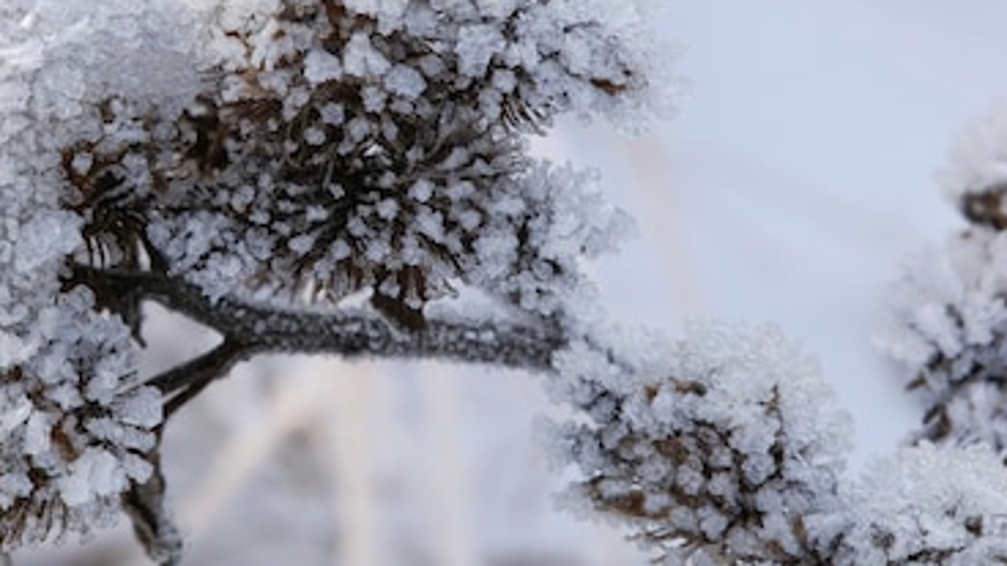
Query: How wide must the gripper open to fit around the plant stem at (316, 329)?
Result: 3 mm
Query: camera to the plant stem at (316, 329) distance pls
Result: 160 mm
